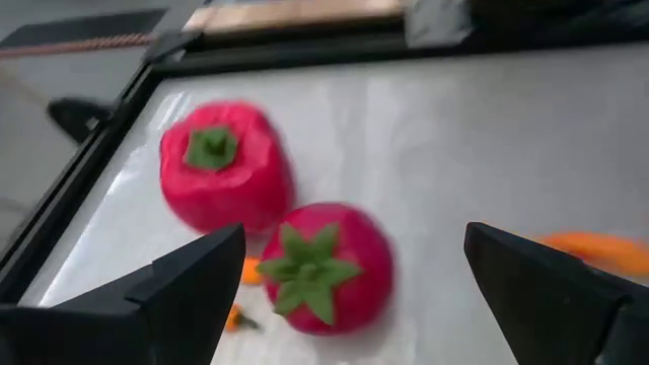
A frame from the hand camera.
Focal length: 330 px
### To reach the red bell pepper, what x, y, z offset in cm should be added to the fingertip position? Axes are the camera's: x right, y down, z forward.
(-6.3, -2.9, 6.0)

